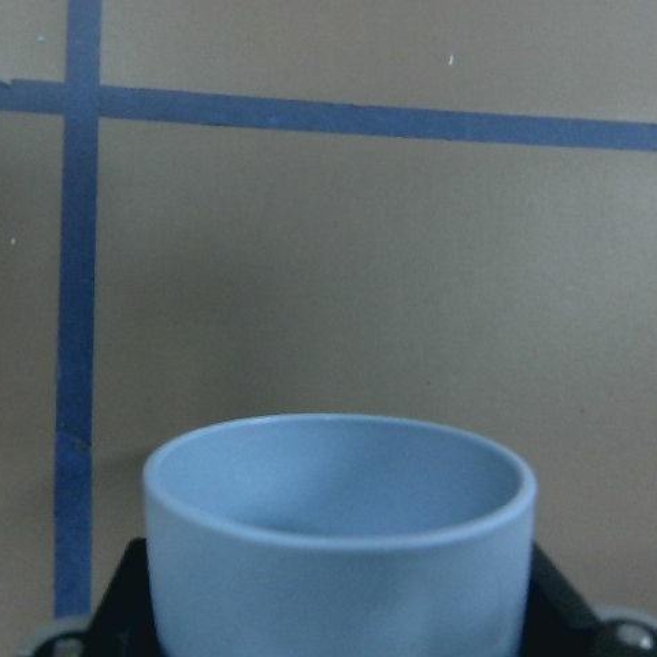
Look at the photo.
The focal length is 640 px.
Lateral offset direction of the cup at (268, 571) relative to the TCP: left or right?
left
